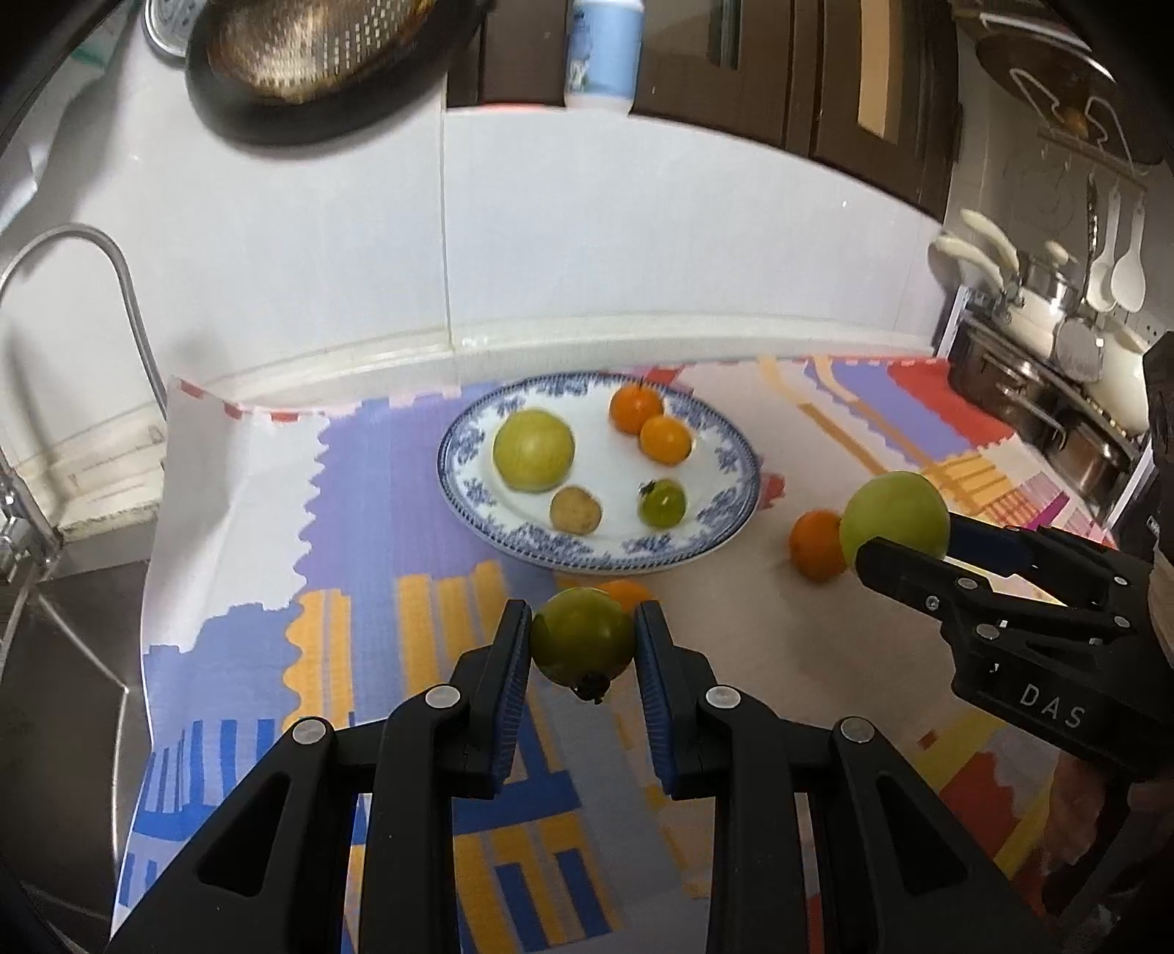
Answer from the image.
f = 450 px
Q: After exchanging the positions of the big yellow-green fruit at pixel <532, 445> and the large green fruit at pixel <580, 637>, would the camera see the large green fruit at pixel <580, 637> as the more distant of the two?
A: yes
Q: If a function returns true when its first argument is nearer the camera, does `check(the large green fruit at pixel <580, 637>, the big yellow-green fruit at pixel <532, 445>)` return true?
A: yes
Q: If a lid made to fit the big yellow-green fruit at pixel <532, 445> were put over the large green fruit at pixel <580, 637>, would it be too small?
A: no
